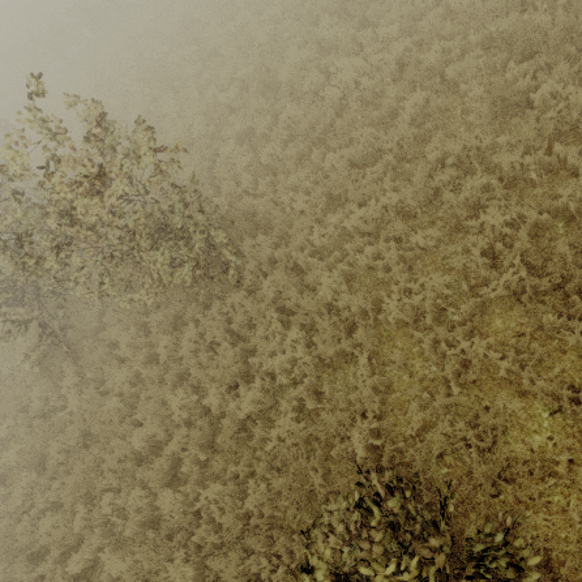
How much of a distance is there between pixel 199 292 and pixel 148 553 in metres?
4.47

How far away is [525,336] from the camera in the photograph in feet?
16.6

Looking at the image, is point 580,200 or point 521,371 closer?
point 521,371

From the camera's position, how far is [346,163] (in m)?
7.77

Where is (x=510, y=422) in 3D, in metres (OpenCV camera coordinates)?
(2.60, 1.55, 4.79)

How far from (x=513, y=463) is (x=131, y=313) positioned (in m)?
7.69

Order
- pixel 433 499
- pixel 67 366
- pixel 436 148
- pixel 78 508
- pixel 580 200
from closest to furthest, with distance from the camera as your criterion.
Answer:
pixel 433 499 → pixel 580 200 → pixel 436 148 → pixel 78 508 → pixel 67 366

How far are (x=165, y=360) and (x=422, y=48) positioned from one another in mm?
8193

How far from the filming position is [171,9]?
1649cm

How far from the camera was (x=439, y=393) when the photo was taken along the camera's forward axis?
5.39 m

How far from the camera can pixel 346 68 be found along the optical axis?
8740 mm

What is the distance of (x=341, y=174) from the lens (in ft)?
25.4

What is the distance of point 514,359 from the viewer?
499 centimetres

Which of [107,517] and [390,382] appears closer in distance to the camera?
[390,382]

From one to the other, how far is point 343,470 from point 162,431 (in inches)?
143

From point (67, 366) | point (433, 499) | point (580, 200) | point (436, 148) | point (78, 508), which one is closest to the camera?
point (433, 499)

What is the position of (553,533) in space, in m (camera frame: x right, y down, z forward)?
(2.73, 2.51, 4.18)

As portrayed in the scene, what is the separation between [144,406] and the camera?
8.07 meters

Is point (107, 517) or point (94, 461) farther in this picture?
point (94, 461)

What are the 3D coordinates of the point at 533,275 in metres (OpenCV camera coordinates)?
(3.14, -0.19, 5.24)

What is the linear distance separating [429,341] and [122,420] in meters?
6.21

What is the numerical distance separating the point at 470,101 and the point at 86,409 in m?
9.25

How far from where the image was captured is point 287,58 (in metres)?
10.5
